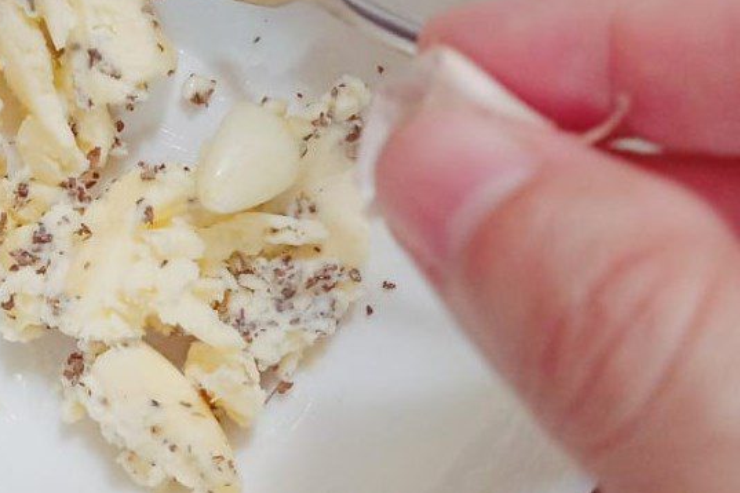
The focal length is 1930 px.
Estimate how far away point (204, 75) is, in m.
0.34
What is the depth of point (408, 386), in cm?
31.4
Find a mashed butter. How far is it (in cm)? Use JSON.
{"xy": [132, 223], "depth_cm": 31.7}
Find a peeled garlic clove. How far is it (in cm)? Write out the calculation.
Location: (247, 160)
Edge pixels: (210, 211), (280, 117)
Apparent size = sqrt((280 - 210)**2 + (211 - 117)**2) = 117 px
Physical size ~ 1.9 cm
Distance = focal length * physical size / apparent size = 1930 * 1.9 / 117 = 31.3 cm
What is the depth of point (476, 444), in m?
0.30
